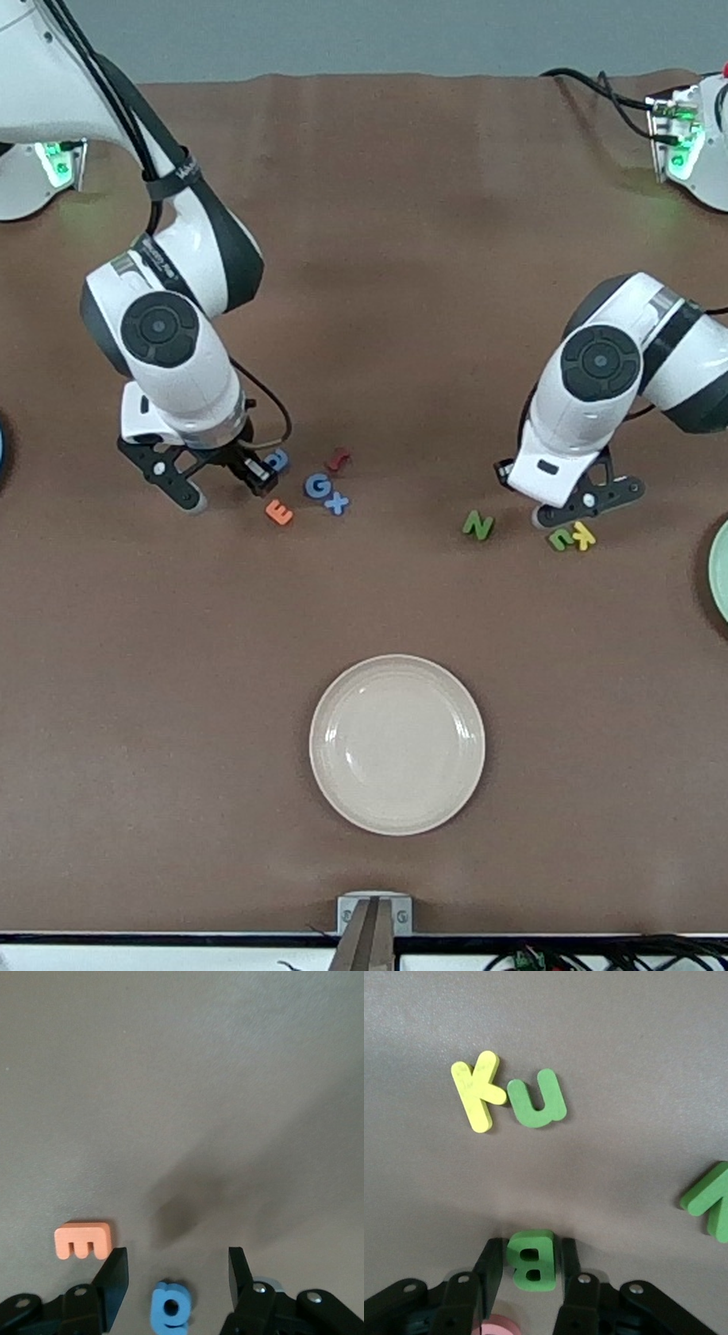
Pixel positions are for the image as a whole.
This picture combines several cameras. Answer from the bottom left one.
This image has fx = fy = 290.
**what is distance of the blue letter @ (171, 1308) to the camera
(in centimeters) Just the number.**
18.4

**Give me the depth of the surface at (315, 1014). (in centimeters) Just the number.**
15.3

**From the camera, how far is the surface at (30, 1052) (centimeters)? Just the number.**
17.0

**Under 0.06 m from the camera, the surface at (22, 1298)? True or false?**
false

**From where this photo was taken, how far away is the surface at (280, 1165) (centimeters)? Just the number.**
16.6

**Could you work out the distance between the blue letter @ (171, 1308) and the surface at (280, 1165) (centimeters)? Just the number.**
11.2

